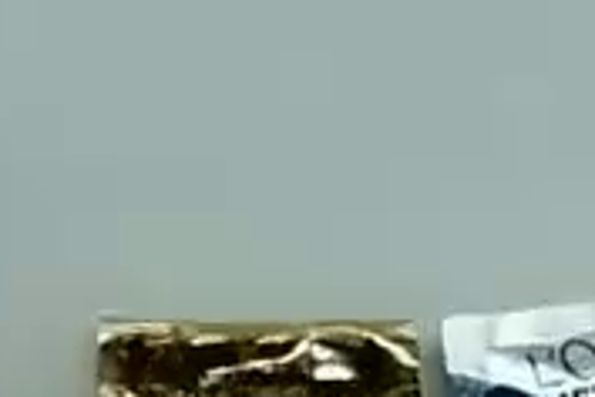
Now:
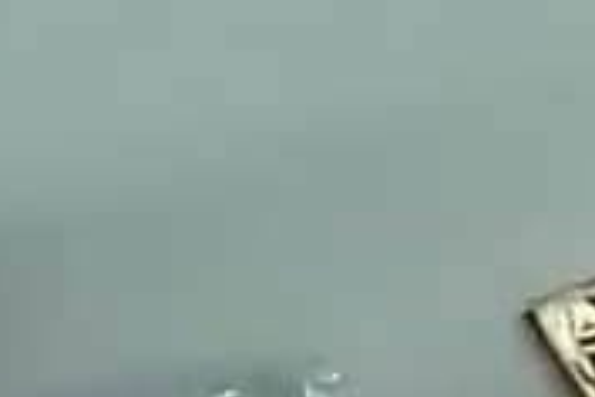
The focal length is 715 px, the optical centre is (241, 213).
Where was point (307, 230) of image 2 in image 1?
out of view
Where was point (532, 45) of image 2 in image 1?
[296, 93]
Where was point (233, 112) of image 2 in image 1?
out of view
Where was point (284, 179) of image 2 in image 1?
out of view
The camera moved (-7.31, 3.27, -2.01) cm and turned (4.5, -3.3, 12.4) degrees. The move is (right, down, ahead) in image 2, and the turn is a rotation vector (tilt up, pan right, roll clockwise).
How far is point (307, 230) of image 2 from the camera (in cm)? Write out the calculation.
In image 1: out of view, so can't triangulate
Depth ≈ 17.0 cm
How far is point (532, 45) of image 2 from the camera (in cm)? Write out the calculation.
In image 1: (296, 93)
Lens distortion: too large to triangulate
Depth ≈ 21.0 cm
